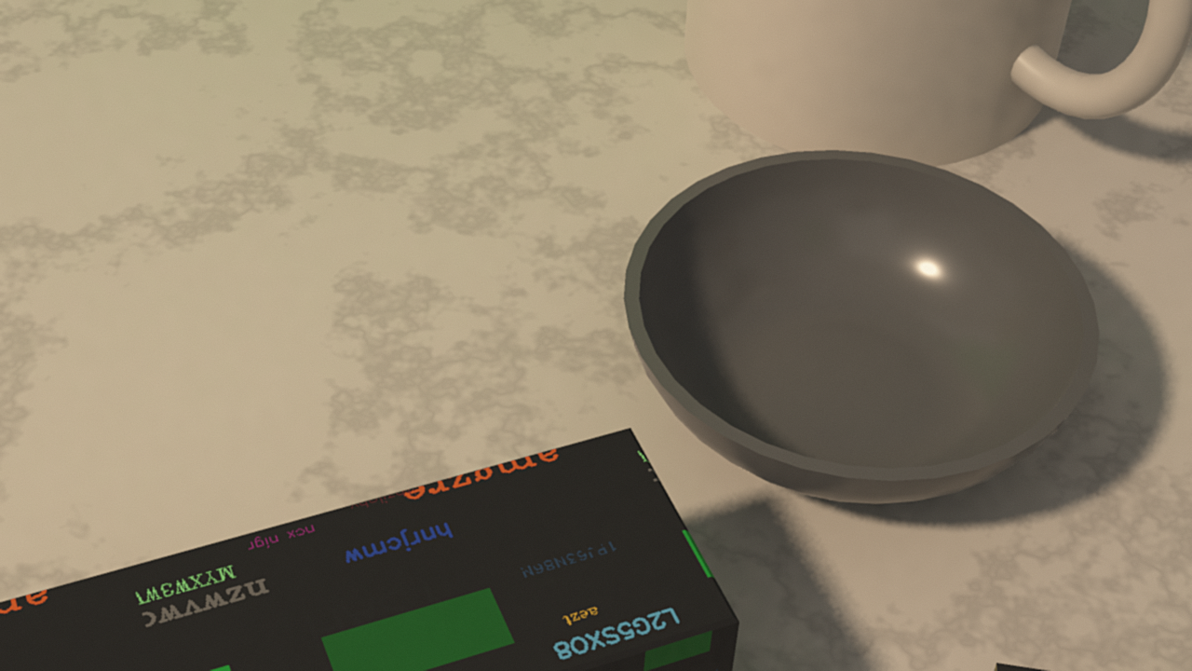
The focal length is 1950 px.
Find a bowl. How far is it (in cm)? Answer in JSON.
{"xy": [860, 324], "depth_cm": 41.1}
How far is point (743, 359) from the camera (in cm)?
40.3
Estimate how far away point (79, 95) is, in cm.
46.2
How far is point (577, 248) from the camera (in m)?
0.431
